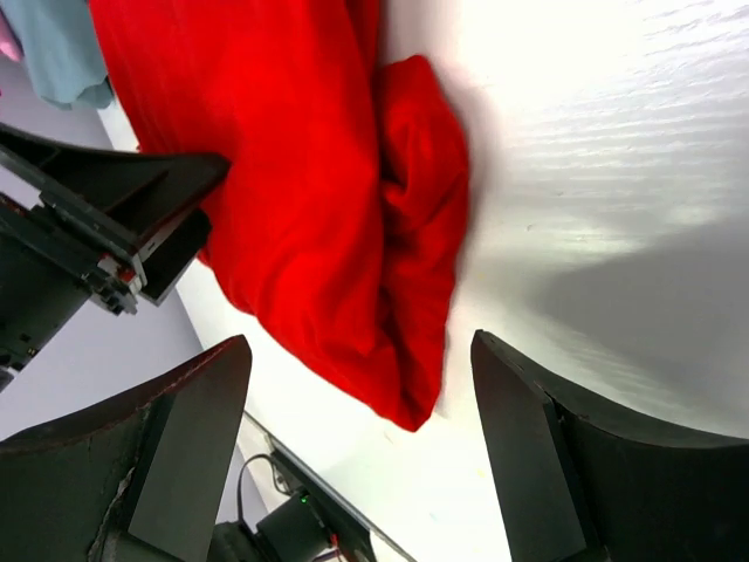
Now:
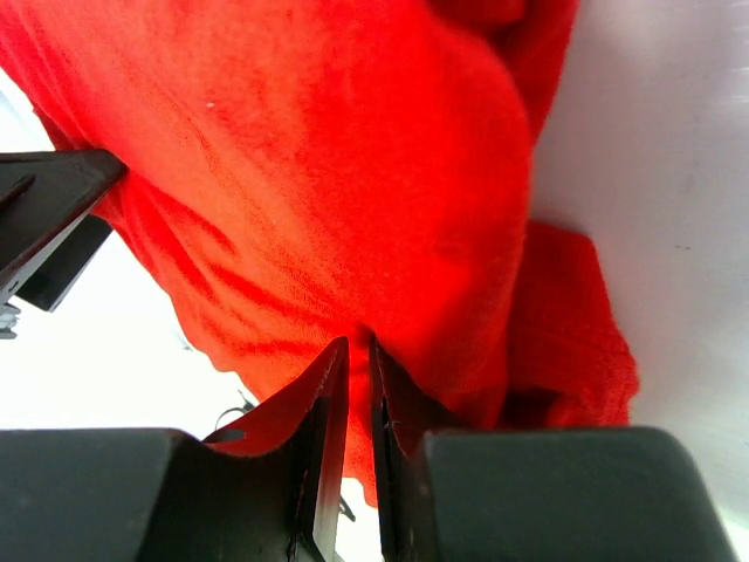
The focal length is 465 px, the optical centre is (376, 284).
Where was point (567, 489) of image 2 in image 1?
on the gripper
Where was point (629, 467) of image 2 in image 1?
on the gripper
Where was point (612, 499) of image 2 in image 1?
on the gripper
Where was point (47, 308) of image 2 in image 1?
[153, 299]
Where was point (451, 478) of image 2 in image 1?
on the gripper
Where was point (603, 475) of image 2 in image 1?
on the gripper
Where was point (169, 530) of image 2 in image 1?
on the gripper
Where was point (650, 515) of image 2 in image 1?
on the gripper
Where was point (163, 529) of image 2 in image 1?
on the gripper
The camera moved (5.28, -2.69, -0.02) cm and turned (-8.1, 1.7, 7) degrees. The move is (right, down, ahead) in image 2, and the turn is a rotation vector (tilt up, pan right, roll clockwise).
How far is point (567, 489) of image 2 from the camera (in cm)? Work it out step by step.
Same point in image 1: it moves with the camera, so can't triangulate
Estimated depth ≈ 3.0 cm
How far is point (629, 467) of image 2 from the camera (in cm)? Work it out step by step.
Same point in image 1: it moves with the camera, so can't triangulate
Estimated depth ≈ 3.1 cm
